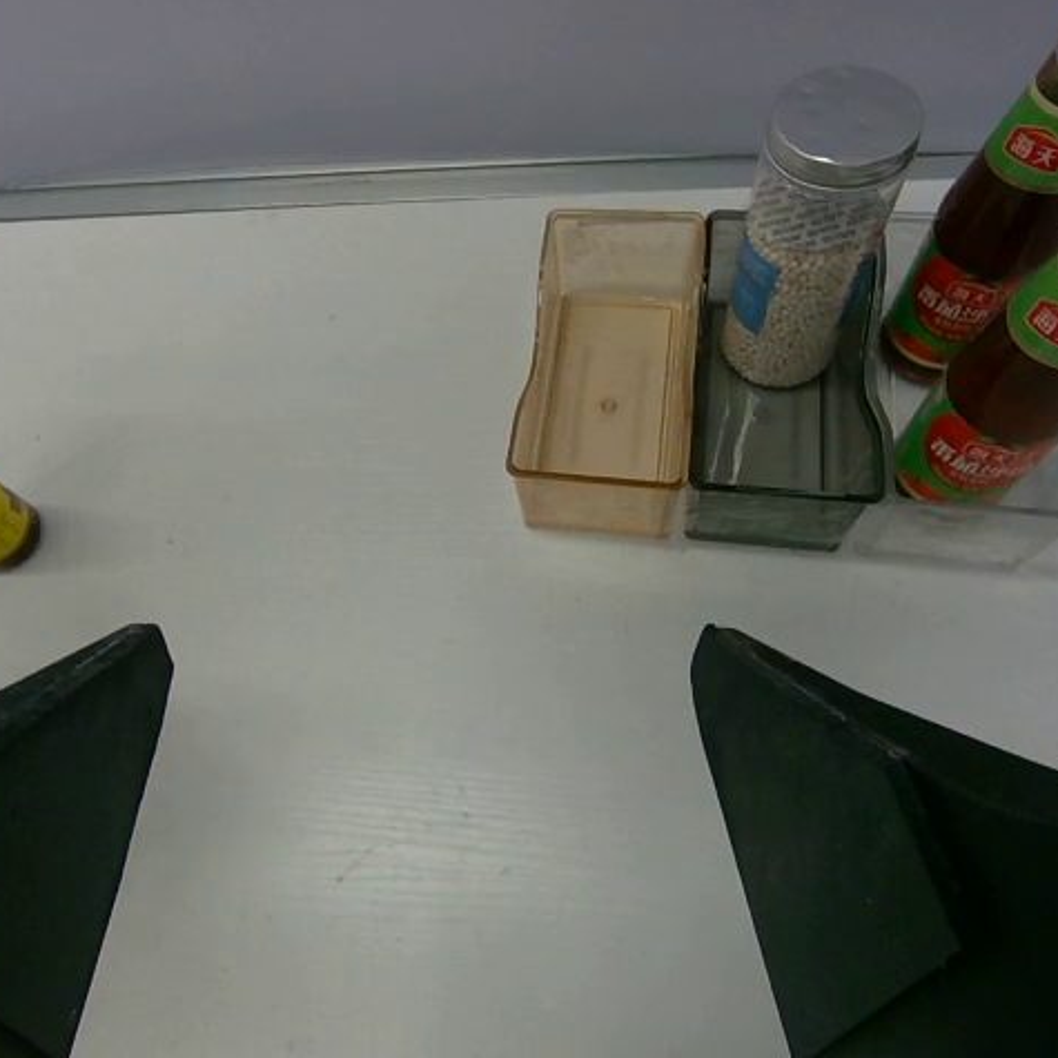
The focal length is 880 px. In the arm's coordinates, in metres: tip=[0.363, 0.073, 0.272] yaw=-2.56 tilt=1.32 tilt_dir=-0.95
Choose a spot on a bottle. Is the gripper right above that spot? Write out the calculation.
Bottle: at (1043, 361)
Spot straight below the gripper: (525, 837)
Error right in the picture ≈ 0.199 m
Error up in the picture ≈ 0.140 m
Picture right, in the arm's axes = (cos(yaw), sin(yaw)) = (cos(-2.56), sin(-2.56)) = (-0.836, -0.549)
Picture up, in the arm's axes = (-sin(yaw), cos(yaw)) = (0.549, -0.836)
Move = error right × picture right + error up × picture up = 0.199 × (-0.836, -0.549) + 0.140 × (0.549, -0.836) = (-0.090, -0.226) m
New position = tip + move = (0.363, 0.073) + (-0.090, -0.226) = (0.273, -0.153) m
Distance to move = √((-0.090)² + (-0.226)²) = 0.243 m
Lined up (within 0.02 m)? 0.243 ≥ 0.02, so no
